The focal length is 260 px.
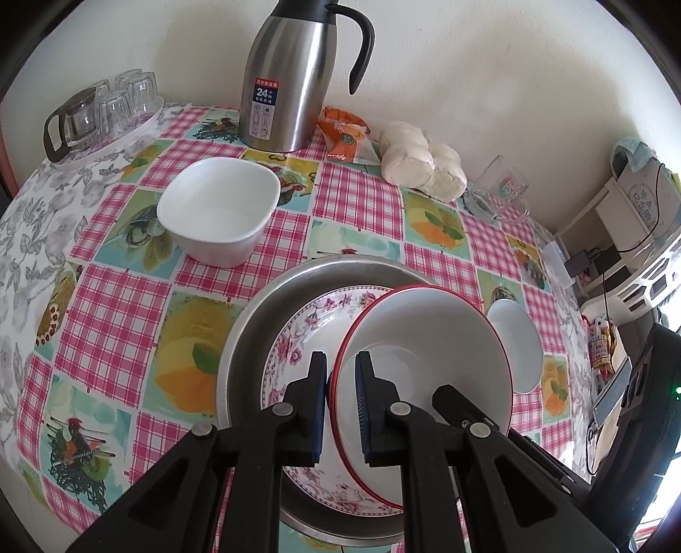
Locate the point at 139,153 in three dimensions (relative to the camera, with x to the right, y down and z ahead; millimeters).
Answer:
(-315, -219, 276)

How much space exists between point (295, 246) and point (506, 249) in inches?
15.19

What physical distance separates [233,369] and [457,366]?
0.478 ft

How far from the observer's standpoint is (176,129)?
32.1cm

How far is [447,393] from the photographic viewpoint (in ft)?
0.494

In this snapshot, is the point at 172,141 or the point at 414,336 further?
the point at 172,141

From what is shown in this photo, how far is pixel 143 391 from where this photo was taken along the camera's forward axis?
166 mm

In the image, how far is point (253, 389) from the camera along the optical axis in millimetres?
152

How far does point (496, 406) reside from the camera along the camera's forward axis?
126mm

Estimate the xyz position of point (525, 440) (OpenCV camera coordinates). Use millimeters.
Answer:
(127, 101, 124)

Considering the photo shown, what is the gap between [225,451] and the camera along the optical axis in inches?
2.49

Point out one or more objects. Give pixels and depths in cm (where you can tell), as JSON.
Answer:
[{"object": "orange snack packet", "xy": [344, 136], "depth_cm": 34.3}, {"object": "steel thermos jug", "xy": [290, 81], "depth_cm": 25.1}, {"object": "checked tablecloth", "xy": [128, 297], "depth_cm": 19.5}, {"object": "square white bowl", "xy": [219, 210], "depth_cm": 26.8}, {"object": "glass mug", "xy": [498, 191]}]

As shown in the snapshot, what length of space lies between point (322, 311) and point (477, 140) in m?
0.526

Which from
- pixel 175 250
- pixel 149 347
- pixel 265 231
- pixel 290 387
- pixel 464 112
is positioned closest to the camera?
pixel 290 387

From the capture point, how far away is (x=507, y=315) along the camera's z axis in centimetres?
27.3

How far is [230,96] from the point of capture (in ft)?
1.247

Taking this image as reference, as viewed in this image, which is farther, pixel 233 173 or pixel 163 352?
pixel 233 173

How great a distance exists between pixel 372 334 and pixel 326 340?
0.063 metres
